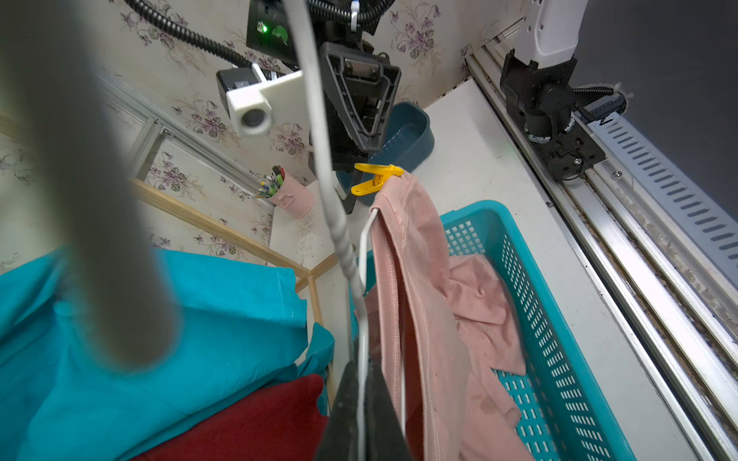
Give me the depth of the surface at 369,390.
Answer:
The z-distance from the camera to the surface at 369,390 is 7.7cm.
is the surface at 671,56 closer than 80cm to the camera
Answer yes or no.
Answer:
Yes
Which is at less depth: the surface at 285,176 or the surface at 467,256?
Answer:
Looking at the surface at 285,176 and the surface at 467,256, the camera sits closer to the surface at 467,256.
Depth estimate for the surface at 432,58, please.
Answer:
Relative to the camera, the surface at 432,58 sits at a depth of 66.2cm.
